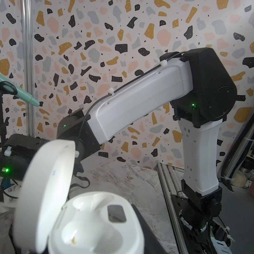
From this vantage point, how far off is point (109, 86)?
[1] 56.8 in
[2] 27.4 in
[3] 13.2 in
2
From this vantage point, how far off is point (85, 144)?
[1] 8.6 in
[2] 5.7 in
1
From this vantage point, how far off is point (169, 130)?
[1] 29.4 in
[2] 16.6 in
1
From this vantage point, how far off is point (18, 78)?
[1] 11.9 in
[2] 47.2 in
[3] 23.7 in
3
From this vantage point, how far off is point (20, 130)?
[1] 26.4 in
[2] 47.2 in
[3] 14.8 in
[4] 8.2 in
1
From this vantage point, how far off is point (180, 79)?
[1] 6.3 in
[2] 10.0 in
2
